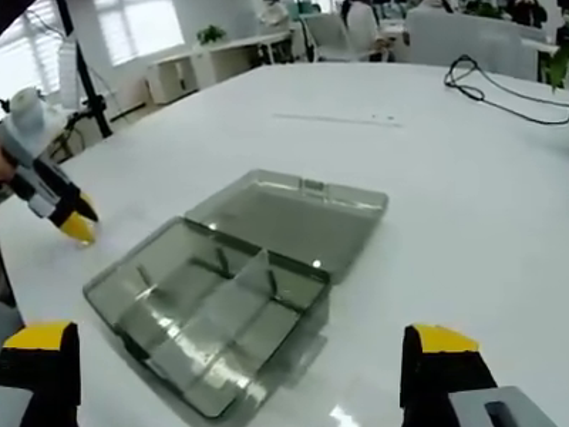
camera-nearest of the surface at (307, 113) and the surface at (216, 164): the surface at (216, 164)
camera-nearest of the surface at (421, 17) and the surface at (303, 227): the surface at (303, 227)
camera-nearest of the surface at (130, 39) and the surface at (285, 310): the surface at (285, 310)
